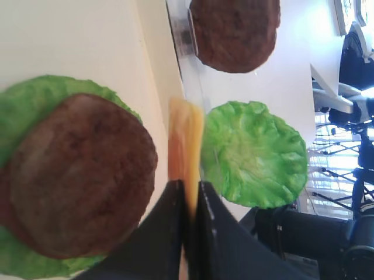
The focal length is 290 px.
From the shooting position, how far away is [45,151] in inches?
5.58

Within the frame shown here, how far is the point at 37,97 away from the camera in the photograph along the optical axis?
15.9cm

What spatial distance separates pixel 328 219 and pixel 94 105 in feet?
1.35

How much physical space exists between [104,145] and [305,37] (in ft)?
1.83

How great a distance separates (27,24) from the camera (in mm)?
175

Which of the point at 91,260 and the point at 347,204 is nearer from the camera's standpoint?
the point at 91,260

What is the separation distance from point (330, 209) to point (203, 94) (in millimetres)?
3936

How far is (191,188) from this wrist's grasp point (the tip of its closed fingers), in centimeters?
2.3

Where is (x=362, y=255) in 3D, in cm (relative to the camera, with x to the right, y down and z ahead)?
(22.5, 16.5, 37.0)

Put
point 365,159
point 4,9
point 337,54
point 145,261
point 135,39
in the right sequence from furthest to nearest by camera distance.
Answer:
1. point 365,159
2. point 337,54
3. point 135,39
4. point 4,9
5. point 145,261

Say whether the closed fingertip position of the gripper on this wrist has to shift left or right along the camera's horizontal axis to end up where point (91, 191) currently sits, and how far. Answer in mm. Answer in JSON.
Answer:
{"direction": "left", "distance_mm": 54}

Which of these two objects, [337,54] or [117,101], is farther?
[337,54]

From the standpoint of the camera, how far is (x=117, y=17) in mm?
224

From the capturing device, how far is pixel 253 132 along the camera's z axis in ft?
0.93

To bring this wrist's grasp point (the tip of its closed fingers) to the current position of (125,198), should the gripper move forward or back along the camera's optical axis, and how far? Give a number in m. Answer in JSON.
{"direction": "forward", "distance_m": 0.056}

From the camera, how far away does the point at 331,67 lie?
1005 mm

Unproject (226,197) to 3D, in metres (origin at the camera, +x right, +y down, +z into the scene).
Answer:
(0.043, 0.079, 0.323)

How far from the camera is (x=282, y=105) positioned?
0.51 meters

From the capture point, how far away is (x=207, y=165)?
0.30m

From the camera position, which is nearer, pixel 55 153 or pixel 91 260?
pixel 55 153

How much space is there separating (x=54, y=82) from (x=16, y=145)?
0.04 m

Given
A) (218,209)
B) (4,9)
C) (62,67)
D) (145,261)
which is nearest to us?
(145,261)

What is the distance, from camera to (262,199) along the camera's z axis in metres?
0.30

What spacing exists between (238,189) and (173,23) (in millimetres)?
187

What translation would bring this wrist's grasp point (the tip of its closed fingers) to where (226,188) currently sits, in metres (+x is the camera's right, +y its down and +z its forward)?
(0.041, 0.041, 0.199)

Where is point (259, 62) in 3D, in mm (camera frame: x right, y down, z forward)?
(63, -58, 253)
